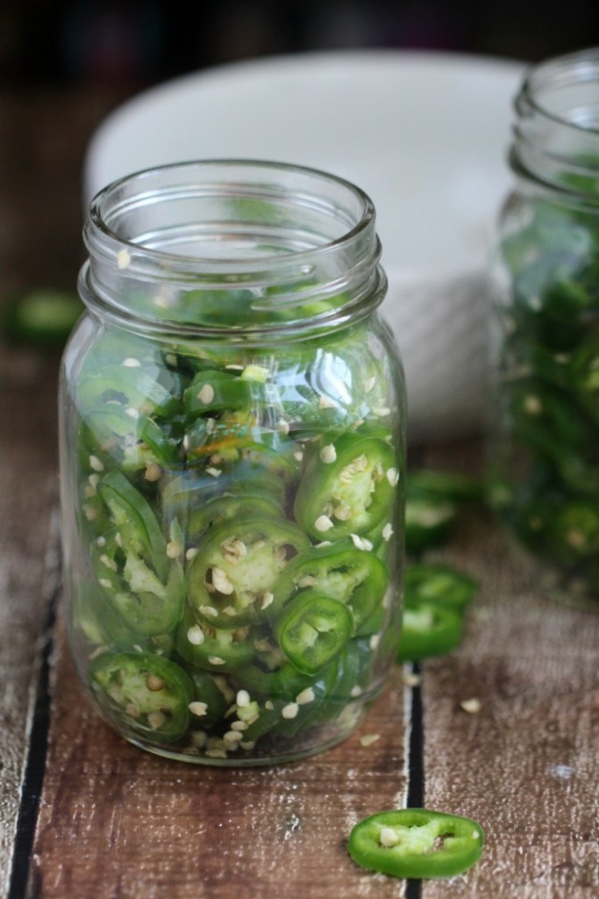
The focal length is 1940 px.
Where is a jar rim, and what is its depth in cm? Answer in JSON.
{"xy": [231, 248], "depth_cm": 48.8}
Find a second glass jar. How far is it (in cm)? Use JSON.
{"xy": [231, 462], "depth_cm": 43.4}
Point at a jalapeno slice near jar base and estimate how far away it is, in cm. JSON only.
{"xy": [416, 845], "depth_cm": 44.2}
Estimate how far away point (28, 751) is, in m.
0.475
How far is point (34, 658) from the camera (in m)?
0.513
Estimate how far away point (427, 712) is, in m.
0.495
